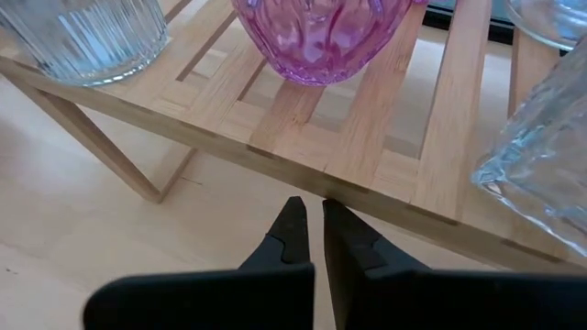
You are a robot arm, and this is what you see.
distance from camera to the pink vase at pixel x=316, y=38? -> Around 9.9 cm.
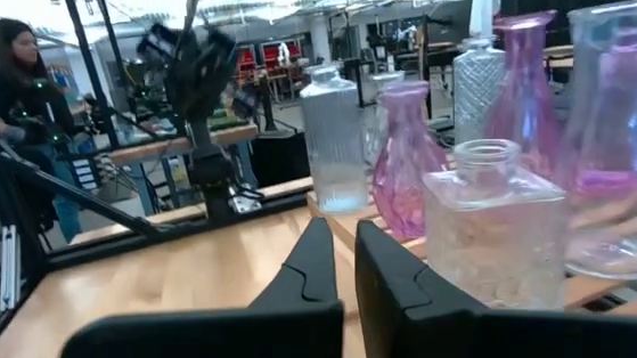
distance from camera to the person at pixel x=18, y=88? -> Around 185.9 cm.
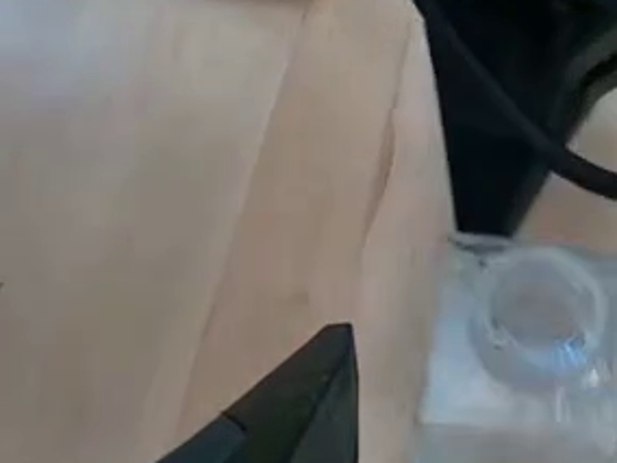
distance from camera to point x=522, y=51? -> Around 18.0 cm.
